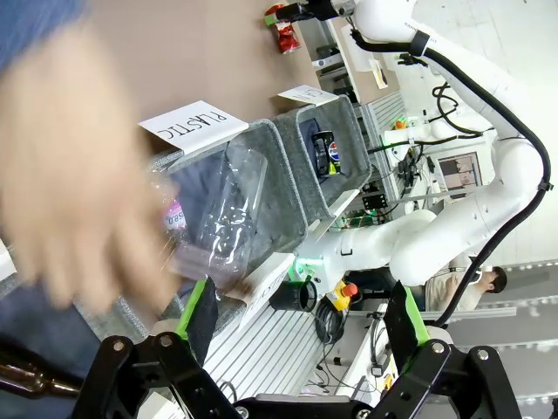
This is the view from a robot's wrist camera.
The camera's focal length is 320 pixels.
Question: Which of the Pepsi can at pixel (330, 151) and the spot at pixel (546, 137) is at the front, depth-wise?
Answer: The Pepsi can at pixel (330, 151)

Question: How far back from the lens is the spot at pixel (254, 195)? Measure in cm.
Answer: 56.8 cm

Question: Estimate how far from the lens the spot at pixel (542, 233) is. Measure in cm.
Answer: 270.2 cm

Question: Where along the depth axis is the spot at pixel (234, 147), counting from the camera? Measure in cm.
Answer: 52.7 cm

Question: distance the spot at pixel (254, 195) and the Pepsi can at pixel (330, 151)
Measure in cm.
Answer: 29.2 cm

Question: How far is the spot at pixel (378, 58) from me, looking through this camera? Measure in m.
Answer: 2.037 m

